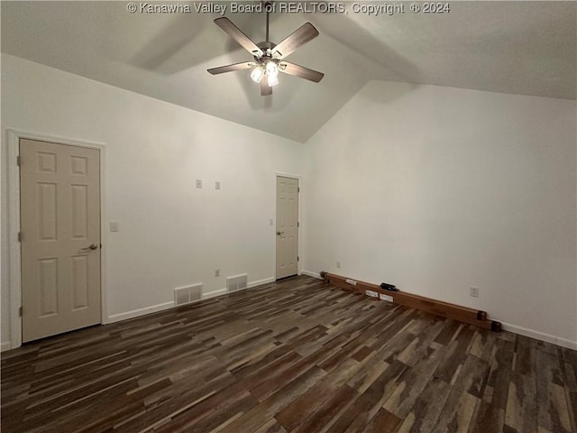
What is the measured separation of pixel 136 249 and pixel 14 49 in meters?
2.35

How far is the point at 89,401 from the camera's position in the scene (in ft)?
5.80

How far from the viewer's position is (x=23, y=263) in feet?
7.98

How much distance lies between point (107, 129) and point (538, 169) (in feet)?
17.1

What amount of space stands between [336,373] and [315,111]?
13.6 ft

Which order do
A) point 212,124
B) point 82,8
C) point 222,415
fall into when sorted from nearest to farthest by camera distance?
point 222,415
point 82,8
point 212,124

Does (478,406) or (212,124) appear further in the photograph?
(212,124)

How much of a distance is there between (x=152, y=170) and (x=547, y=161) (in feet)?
16.1

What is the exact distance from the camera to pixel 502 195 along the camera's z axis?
291 centimetres

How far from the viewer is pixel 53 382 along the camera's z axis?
1.96 m

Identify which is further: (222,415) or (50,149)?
(50,149)

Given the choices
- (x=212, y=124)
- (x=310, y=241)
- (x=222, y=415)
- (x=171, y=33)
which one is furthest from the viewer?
(x=310, y=241)

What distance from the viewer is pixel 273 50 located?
7.32 ft

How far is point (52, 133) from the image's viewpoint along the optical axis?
254cm

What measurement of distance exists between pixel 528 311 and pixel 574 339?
405 mm

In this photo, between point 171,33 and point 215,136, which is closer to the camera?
point 171,33

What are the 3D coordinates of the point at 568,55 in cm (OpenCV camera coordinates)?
(229, -132, 188)

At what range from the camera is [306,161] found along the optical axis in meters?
5.20

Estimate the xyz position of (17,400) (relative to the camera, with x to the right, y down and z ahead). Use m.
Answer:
(-2.08, 1.42, 1.76)

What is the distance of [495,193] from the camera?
296cm

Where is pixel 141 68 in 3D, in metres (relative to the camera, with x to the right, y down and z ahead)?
(-1.76, -1.77, 2.74)

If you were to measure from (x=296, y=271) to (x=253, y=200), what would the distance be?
6.43ft

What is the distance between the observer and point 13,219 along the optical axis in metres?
2.37
